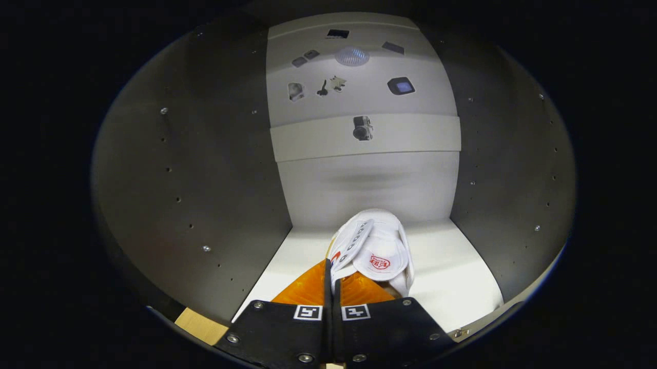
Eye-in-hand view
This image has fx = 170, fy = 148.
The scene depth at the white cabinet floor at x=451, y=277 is sixteen centimetres.
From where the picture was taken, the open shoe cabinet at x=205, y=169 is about fourteen centimetres away.
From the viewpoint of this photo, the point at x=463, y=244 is twenty-one centimetres away.
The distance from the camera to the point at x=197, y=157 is thirteen centimetres.
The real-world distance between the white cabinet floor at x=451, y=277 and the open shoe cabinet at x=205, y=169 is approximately thirty-five centimetres.
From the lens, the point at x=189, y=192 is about twelve centimetres away.
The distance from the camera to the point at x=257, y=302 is six centimetres.
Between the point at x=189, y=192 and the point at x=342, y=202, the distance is twenty-five centimetres.
